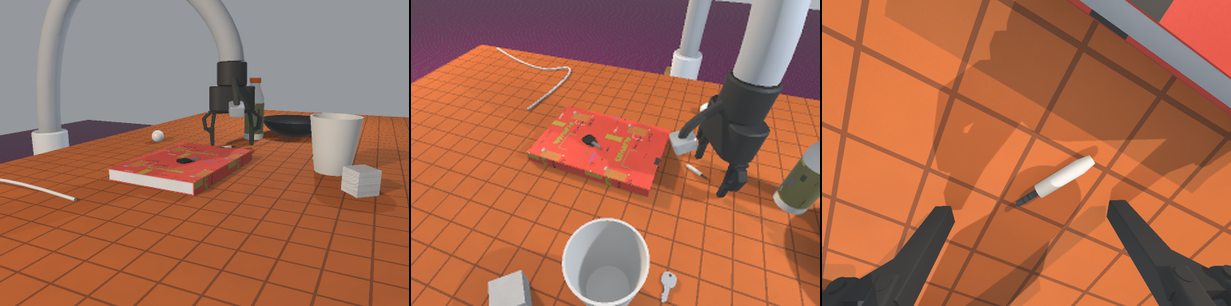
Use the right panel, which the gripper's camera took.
Checking: how far is the plug near (x=1058, y=179) from my camera right now?
87 mm
Find the distance between the spot at pixel (x=1110, y=126) and the camera.
85 mm
Check whether the distance from the camera to the spot at pixel (x=1220, y=149) is below 160 mm. (Y/N)
Y
What depth would a depth sensor at the camera report for the spot at pixel (x=1046, y=140)?
87 mm
Find the distance between the spot at pixel (x=974, y=221) and the camera.
104 mm
In this picture, how far from the camera is the spot at pixel (x=1162, y=58)?
74 mm
